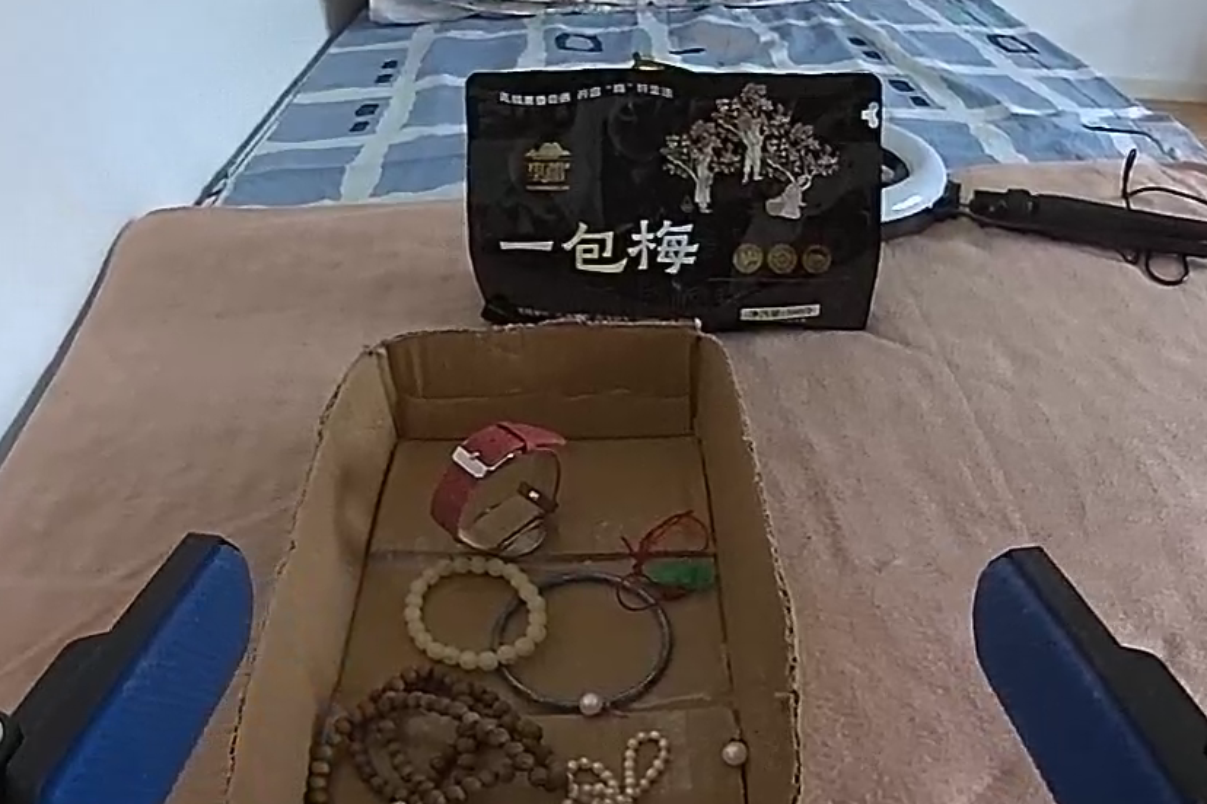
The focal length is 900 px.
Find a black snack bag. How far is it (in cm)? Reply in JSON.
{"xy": [726, 201], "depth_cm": 50.5}
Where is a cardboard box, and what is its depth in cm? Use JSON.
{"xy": [645, 398], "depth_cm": 43.8}
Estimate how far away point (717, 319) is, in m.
0.521
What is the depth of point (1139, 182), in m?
0.677
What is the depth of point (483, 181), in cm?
50.4
